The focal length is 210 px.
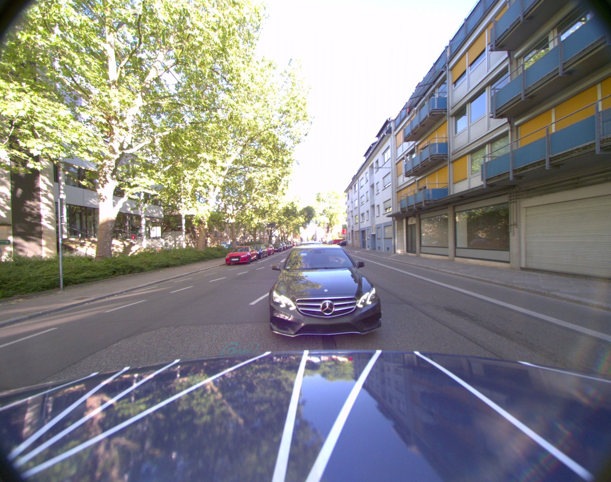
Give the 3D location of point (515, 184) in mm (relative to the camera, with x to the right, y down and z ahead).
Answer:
(7915, -2231, 8135)

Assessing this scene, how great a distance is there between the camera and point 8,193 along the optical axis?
11983 mm

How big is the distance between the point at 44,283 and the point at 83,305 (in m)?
2.38

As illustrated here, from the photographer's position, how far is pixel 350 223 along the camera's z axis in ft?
148

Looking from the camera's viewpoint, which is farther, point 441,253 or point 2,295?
point 441,253

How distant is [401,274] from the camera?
1024 cm

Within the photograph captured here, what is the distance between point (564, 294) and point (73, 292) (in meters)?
15.7

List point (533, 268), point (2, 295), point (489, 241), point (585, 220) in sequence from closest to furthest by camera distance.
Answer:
point (2, 295) < point (585, 220) < point (533, 268) < point (489, 241)

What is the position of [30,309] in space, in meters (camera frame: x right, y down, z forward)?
(-7.73, 1.85, 6.02)

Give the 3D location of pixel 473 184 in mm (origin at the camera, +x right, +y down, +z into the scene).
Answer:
(8848, -3143, 11396)

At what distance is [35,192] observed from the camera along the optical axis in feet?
43.3

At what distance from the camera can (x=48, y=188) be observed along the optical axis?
13920 millimetres

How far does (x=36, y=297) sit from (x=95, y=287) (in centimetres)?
184

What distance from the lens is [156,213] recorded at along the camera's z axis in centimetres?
3041

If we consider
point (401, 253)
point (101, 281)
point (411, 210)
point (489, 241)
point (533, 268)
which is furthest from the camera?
point (401, 253)

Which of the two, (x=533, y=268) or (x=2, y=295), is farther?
(x=533, y=268)

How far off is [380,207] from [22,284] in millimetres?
26535

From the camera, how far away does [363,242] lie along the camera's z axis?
118 feet

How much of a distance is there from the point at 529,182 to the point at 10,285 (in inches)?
696

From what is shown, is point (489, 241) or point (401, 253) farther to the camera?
point (401, 253)

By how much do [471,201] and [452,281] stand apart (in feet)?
17.5

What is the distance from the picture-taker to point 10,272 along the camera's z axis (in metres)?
6.51

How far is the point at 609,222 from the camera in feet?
20.5
